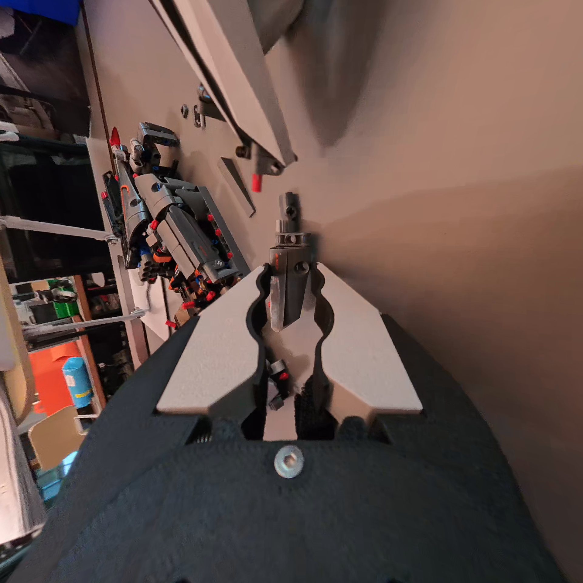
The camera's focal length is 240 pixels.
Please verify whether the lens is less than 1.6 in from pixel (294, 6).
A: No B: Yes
A

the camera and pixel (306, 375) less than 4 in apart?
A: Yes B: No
B

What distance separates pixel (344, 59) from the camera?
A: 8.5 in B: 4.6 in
B

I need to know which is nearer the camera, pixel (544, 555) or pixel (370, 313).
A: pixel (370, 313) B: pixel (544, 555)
B

